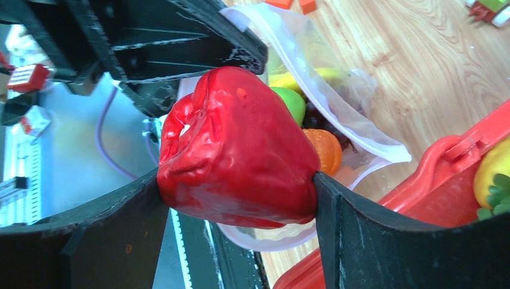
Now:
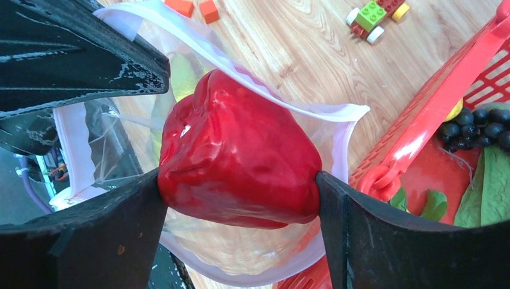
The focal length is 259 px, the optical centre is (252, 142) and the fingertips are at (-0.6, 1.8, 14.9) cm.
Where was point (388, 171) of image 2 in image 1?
[462, 139]
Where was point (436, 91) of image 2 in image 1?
out of view
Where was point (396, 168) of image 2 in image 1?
[474, 138]
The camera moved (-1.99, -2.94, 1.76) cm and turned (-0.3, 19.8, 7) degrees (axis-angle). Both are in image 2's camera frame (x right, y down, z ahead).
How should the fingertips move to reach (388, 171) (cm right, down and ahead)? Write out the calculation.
Same point in image 1: (462, 139)
Lens distortion: small
Corrected for the turn = (462, 139) rotated by (0.3, -19.8, -7) degrees = (341, 122)
Disparity in y = 122 − 171 = -49 px
Pixels from centre = 122 − 142 = -20 px
Depth = (focal length × move down − pixels from centre × move ahead) ÷ disparity = (259 × (-2.94) − (-20) × 1.76) ÷ (-49) = (-761.46 − (-35.2)) ÷ (-49) = -726.26 ÷ (-49) = 14.8 cm
Right of the camera = (x − centre x) × depth ÷ focal length = (388 − 252) × 14.8 ÷ 259 = 7.8 cm
Down from the camera = (y − centre y) × depth ÷ focal length = (171 − 142) × 14.8 ÷ 259 = 1.7 cm
From the fingertips = (right, down, depth) − fingertips = (7.8, 1.7, 14.8) − (-0.6, 1.8, 14.9) = (8.4, -0.1, -0.1) cm
Between the fingers? no
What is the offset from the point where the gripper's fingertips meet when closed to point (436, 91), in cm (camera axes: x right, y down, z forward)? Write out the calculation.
Same point in image 1: out of view, so can't triangulate
Depth ≈ 17.3 cm
Right of the camera ≈ 12.5 cm
Down from the camera ≈ -3.5 cm
From the fingertips = (right, down, depth) − fingertips = (12.5, -3.5, 17.3) − (-0.6, 1.8, 14.9) = (13.1, -5.3, 2.4) cm
Between the fingers? no
